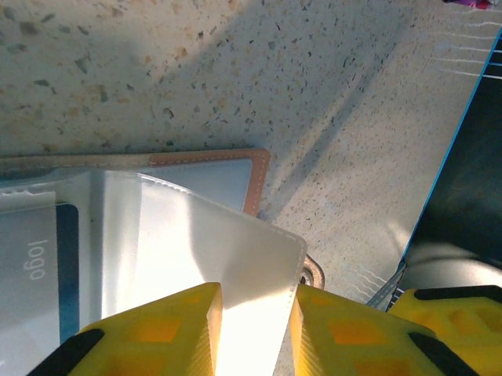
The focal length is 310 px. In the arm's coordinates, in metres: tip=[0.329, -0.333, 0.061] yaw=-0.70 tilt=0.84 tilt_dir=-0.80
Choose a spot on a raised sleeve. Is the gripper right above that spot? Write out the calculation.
Raised sleeve: pixel (196, 251)
Where the gripper would land: (255, 299)
Offset right in the picture ≈ -0.005 m
Offset up in the picture ≈ 0.009 m
Picture right, in the arm's axes = (cos(yaw), sin(yaw)) = (cos(-0.70), sin(-0.70)) = (0.765, -0.644)
Picture up, in the arm's axes = (-sin(yaw), cos(yaw)) = (0.644, 0.765)
Move = offset right × picture right + offset up × picture up = -0.005 × (0.765, -0.644) + 0.009 × (0.644, 0.765) = (0.002, 0.010) m
Goal = tip + move = (0.329, -0.333) + (0.002, 0.010) = (0.331, -0.323) m
Distance to move = √(0.002² + 0.010²) = 0.010 m
Lined up (within 0.02 m)? 0.010 < 0.02, so yes
